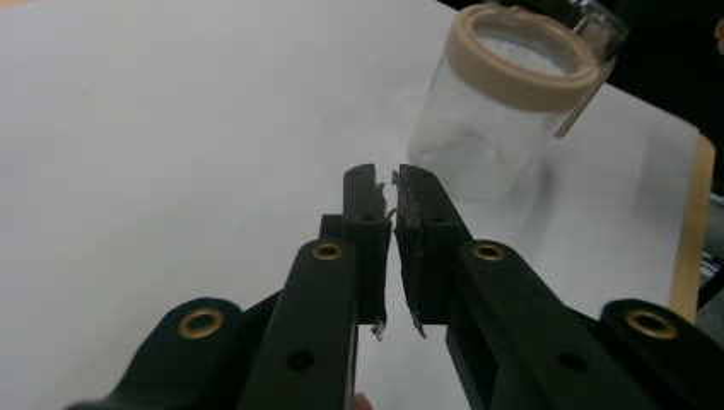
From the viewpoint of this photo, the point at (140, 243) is 19.0 centimeters away.
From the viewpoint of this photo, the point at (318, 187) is 23.2 centimeters away.
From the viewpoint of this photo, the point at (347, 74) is 31.0 centimeters away.
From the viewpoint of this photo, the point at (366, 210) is 8.9 centimeters away.
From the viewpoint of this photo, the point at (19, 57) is 25.8 centimeters away.
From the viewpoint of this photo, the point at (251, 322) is 6.6 centimeters away.
